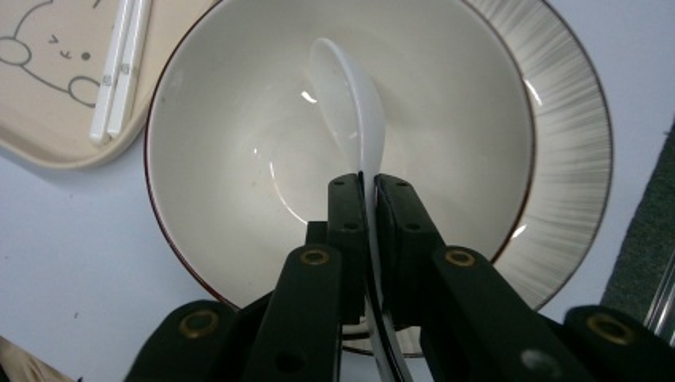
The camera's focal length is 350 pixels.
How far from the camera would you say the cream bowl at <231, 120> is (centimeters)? roughly 14.1 centimetres
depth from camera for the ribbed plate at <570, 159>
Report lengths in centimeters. roughly 15.5 centimetres
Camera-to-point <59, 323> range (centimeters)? roughly 16.3 centimetres
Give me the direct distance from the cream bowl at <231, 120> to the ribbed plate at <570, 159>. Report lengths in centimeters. roughly 15.0 centimetres
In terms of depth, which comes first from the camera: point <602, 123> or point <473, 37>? point <473, 37>
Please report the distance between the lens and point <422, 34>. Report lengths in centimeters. roughly 12.2 centimetres
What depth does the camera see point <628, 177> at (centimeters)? roughly 17.9 centimetres
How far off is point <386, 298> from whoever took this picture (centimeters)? roughly 8.4 centimetres
